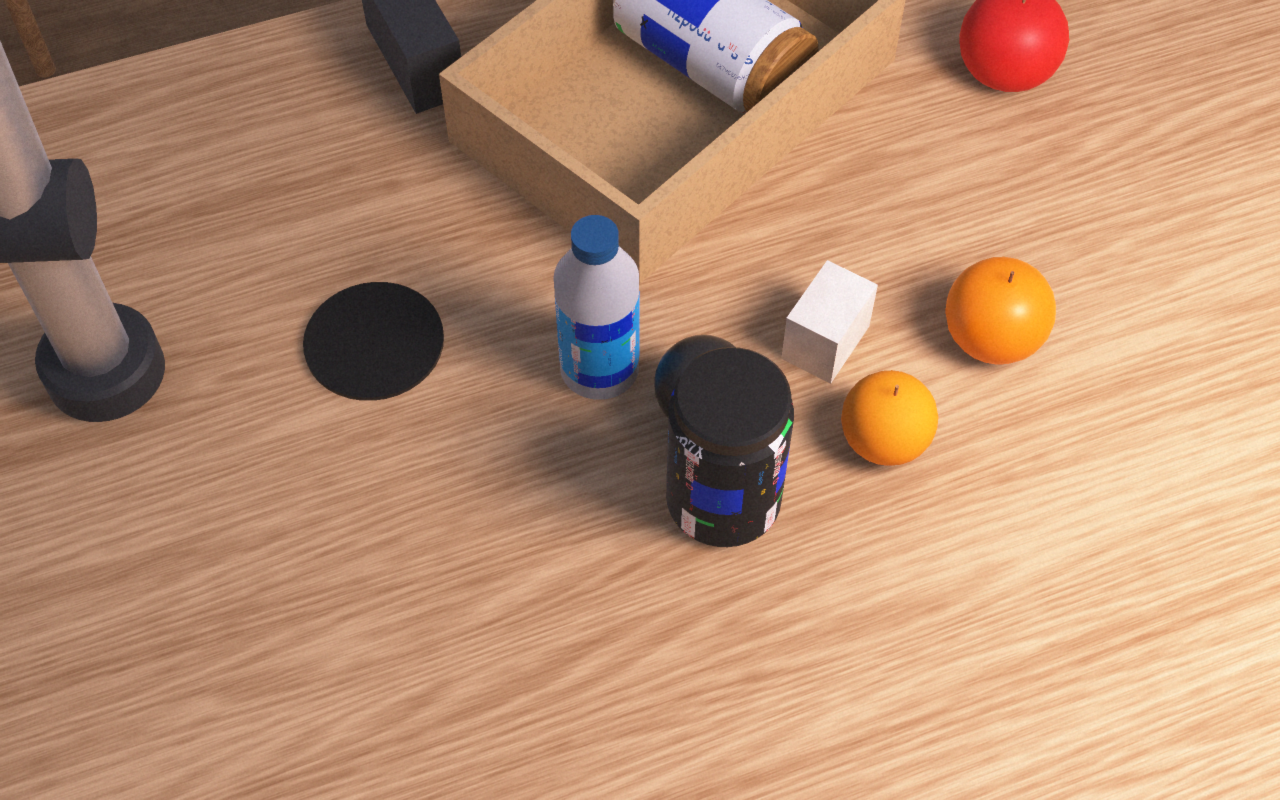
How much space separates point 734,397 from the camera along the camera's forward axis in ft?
3.314

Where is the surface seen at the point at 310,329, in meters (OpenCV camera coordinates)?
(-0.235, -0.050, 1.193)

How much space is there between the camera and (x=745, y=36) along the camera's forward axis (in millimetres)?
1240

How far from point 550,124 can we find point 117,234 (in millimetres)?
335

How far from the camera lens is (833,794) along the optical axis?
101.7 cm

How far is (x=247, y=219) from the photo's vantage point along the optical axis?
1251mm

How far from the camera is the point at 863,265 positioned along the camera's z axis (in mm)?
1228

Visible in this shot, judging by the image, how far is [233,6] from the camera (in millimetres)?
2466

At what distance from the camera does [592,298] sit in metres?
1.071

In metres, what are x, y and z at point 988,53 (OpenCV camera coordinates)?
(0.264, -0.262, 1.268)

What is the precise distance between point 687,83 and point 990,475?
0.405 metres

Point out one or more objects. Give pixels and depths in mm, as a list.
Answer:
- coaster (373, 341): 1188 mm
- block (828, 321): 1140 mm

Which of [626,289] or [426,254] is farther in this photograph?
[426,254]

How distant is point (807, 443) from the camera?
1.148 m

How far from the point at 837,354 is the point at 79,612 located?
1.735 ft

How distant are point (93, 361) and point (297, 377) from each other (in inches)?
5.40

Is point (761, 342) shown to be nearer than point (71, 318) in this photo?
No
